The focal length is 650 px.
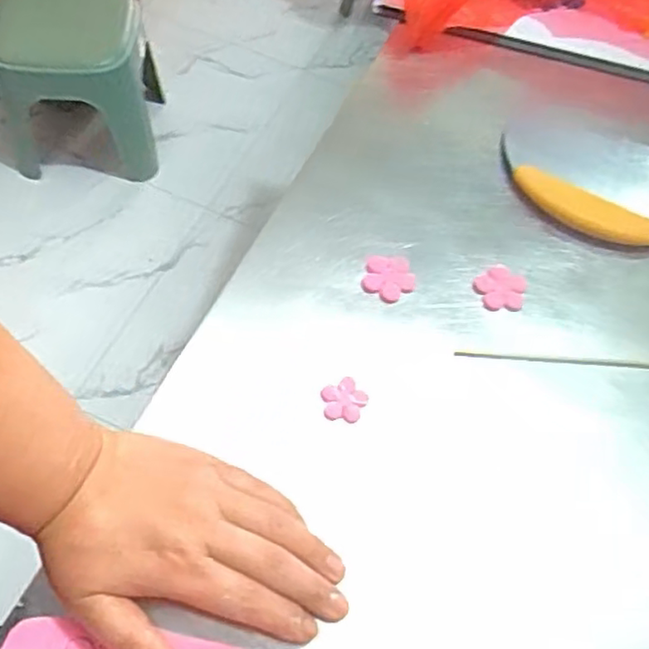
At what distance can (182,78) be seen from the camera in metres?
1.725

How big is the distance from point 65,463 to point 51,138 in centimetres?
146.1

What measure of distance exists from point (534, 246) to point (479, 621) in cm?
24.7

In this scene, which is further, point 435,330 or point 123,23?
point 123,23

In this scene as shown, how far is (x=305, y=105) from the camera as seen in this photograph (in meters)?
1.674

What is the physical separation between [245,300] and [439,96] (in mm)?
258

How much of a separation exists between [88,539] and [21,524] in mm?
31

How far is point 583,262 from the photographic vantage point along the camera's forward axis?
45.0cm

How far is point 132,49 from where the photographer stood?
1363 mm

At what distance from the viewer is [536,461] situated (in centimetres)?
42.3

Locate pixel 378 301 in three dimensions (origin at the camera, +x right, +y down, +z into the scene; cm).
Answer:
(3.5, -1.5, 42.5)

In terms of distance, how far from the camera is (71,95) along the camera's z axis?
1.267m

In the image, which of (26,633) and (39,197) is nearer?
(26,633)

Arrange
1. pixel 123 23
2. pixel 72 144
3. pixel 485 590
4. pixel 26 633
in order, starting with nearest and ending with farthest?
1. pixel 26 633
2. pixel 485 590
3. pixel 123 23
4. pixel 72 144

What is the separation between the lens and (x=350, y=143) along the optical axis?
1.732 feet

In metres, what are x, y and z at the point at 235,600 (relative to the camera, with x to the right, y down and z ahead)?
(-0.040, 0.125, 0.296)

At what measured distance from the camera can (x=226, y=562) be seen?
30.5cm

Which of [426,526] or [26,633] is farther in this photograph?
[426,526]

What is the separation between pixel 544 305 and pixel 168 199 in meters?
1.184

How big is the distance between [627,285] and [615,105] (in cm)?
18.3

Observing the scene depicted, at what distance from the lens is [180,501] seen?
310mm

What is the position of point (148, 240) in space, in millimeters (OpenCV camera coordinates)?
(-378, -180, 1402)

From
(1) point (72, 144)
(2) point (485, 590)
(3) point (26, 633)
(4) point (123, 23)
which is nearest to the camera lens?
(3) point (26, 633)
